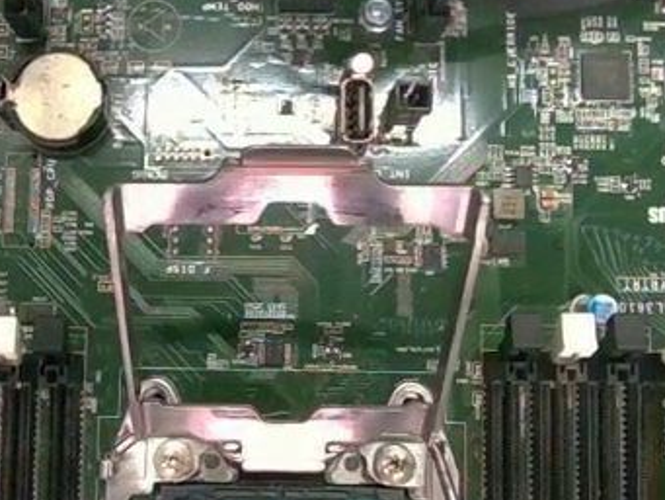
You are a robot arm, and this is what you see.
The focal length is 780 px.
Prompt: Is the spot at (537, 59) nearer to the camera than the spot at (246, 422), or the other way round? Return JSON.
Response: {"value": "spot at (246, 422)"}

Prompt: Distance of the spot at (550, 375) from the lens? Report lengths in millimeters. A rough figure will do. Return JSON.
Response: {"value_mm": 168}

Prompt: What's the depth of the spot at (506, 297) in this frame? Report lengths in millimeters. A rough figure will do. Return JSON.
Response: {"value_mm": 175}

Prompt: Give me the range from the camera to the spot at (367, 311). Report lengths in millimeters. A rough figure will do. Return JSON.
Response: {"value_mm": 171}

